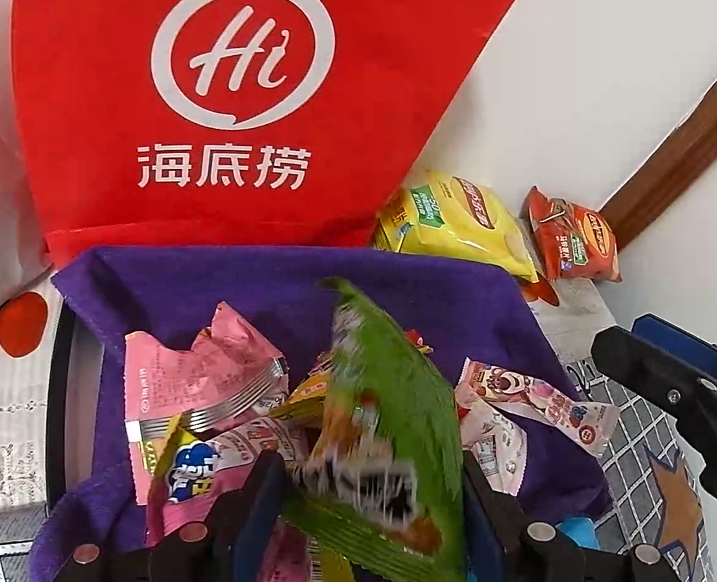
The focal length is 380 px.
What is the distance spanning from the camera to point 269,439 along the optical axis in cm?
13.6

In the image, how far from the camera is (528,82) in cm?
31.4

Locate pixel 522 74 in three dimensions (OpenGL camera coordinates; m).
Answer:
(0.154, 0.220, -0.304)

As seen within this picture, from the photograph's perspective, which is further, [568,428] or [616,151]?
[616,151]

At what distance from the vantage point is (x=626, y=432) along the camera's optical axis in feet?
0.995

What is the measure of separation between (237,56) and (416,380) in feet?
0.521

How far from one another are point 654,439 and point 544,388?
24.6 centimetres

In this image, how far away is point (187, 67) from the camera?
14.1 centimetres

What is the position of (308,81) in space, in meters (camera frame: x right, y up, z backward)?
(-0.024, 0.105, -0.167)

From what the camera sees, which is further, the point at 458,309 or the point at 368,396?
the point at 458,309

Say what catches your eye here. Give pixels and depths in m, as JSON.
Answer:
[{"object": "blurred green snack bag", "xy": [392, 446], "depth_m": 0.086}, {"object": "purple cloth", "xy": [263, 280], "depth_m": 0.242}]

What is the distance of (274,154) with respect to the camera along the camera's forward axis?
0.643 ft

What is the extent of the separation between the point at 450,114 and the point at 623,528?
41.2cm

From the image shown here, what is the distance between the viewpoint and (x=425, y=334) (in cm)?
27.7

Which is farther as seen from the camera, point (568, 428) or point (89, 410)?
point (568, 428)

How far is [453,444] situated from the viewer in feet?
0.313

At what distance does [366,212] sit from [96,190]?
16.8 cm

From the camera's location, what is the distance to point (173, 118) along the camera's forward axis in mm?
159
